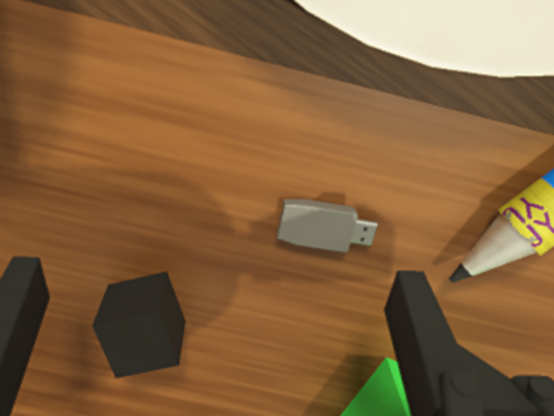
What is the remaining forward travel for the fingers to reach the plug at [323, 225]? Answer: Roughly 29 mm.
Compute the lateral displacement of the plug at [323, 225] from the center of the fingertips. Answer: Right 30 mm.
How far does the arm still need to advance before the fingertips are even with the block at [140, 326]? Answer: Roughly 8 mm.
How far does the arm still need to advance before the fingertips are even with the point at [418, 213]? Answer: Roughly 35 mm.
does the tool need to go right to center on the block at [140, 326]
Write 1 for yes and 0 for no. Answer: 0
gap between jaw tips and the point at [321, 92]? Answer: Roughly 60 mm.
